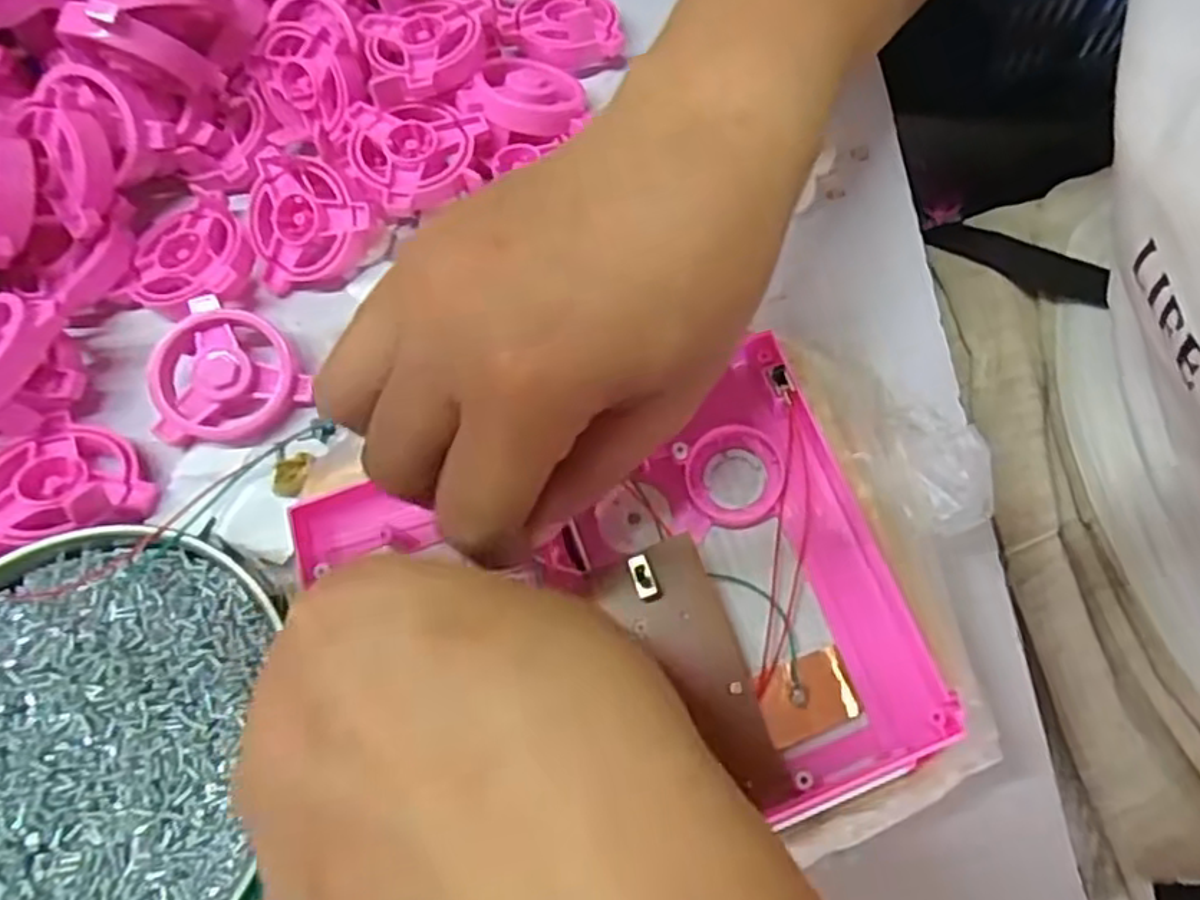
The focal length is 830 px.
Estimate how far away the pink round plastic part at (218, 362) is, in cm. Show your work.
Edge pixels: (145, 377), (310, 377)
Actual size ~ 6.1 cm
Size in the image = 310 - 145 = 165 px
Depth = focal length * actual size / size in the image = 830 * 6.1 / 165 = 30.7 cm
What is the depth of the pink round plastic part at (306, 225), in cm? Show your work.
Edge pixels: (313, 156), (314, 289)
Actual size ~ 5.3 cm
Size in the image = sqrt((314 - 313)**2 + (289 - 156)**2) = 133 px
Depth = focal length * actual size / size in the image = 830 * 5.3 / 133 = 33.1 cm
